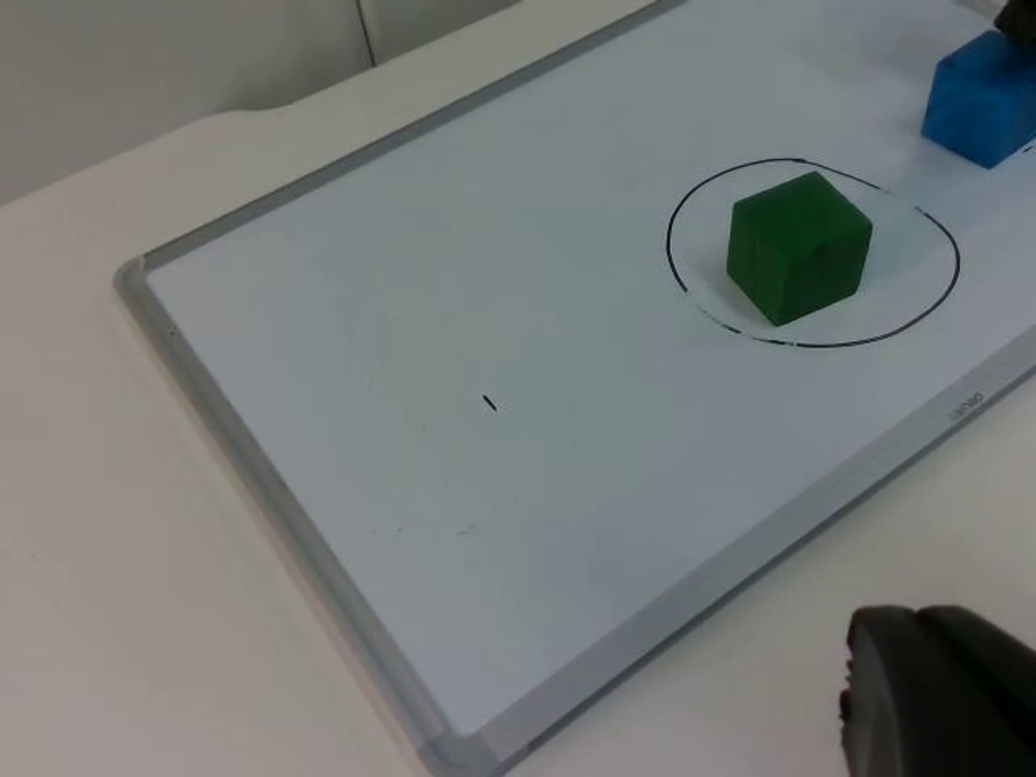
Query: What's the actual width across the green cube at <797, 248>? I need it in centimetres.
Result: 7.4
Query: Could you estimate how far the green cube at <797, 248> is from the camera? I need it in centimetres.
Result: 48.2
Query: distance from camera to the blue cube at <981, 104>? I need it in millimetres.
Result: 556
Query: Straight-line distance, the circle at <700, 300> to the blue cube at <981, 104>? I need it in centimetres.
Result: 19.5
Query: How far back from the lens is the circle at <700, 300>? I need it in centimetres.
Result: 53.6
